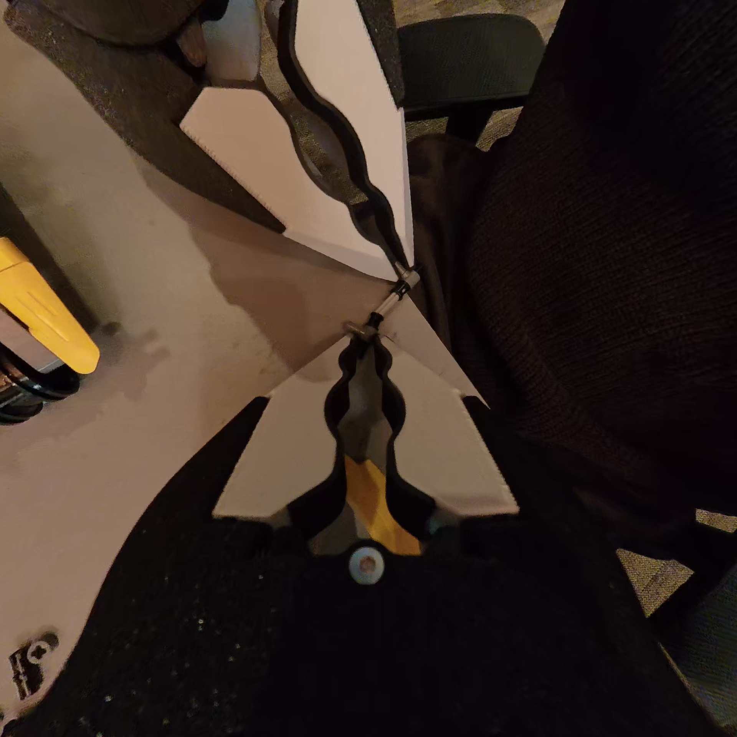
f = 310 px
What is the depth value of pixel (280, 163), in cm? Digits only.
Answer:
10.3
Nearer to camera: pixel (97, 85), or pixel (700, 37)?
Answer:
pixel (97, 85)
Depth ordering question: pixel (551, 111) in front of pixel (204, 152) relative to the camera?
Answer:
no
i need the depth for pixel (184, 156)
Use cm. Digits only.
Answer:
9.2
Guess how far pixel (232, 442) is from the lens. Use cm. Digits only.
Answer:
8.0
Checking: how far is pixel (204, 152) from pixel (97, 85), in cm? Digits only.
Answer:
2.5
Please determine how far apart pixel (184, 156) and pixel (551, 111) are. Use cm. Digits only.
Answer:
21.2
